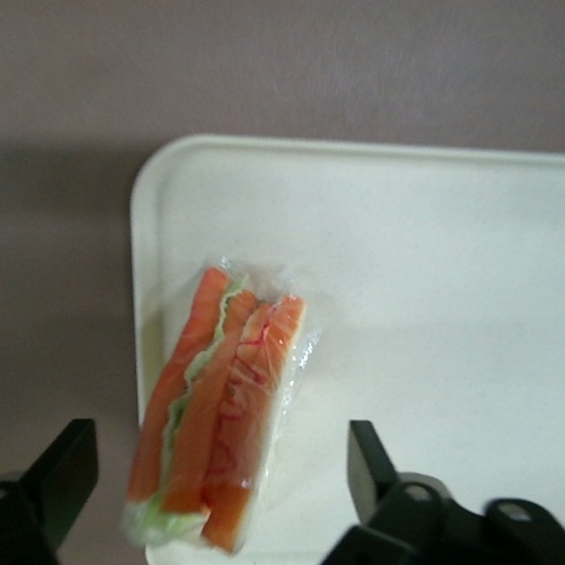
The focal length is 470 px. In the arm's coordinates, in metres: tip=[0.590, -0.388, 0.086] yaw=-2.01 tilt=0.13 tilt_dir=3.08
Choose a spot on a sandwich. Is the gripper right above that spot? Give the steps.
Sandwich: pixel (220, 408)
Going straight down, the gripper lands at: (225, 430)
Gap right in the picture ≈ -0.002 m
Gap up in the picture ≈ 0.004 m
Picture right, in the arm's axes = (cos(yaw), sin(yaw)) = (cos(-2.01), sin(-2.01)) = (-0.425, -0.905)
Picture up, in the arm's axes = (-sin(yaw), cos(yaw)) = (0.905, -0.425)
Move = gap right · picture right + gap up · picture up = -0.002 · (-0.425, -0.905) + 0.004 · (0.905, -0.425) = (0.004, 0.000) m
New position = tip + move = (0.590, -0.388) + (0.004, 0.000) = (0.594, -0.388) m
Distance to move = √(0.004² + 0.000²) = 0.004 m
Lined up (within 0.02 m)? 0.004 < 0.02, so yes
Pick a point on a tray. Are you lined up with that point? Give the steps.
Tray: pixel (452, 286)
Going straight down, the gripper lands at: (225, 430)
Gap right in the picture ≈ 0.116 m
Gap up in the picture ≈ 0.024 m
Picture right, in the arm's axes = (cos(yaw), sin(yaw)) = (cos(-2.01), sin(-2.01)) = (-0.425, -0.905)
Picture up, in the arm's axes = (-sin(yaw), cos(yaw)) = (0.905, -0.425)
Move = gap right · picture right + gap up · picture up = 0.116 · (-0.425, -0.905) + 0.024 · (0.905, -0.425) = (-0.028, -0.115) m
New position = tip + move = (0.590, -0.388) + (-0.028, -0.115) = (0.562, -0.503) m
Distance to move = √((-0.028)² + (-0.115)²) = 0.118 m
Lined up (within 0.02 m)? 0.118 ≥ 0.02, so no
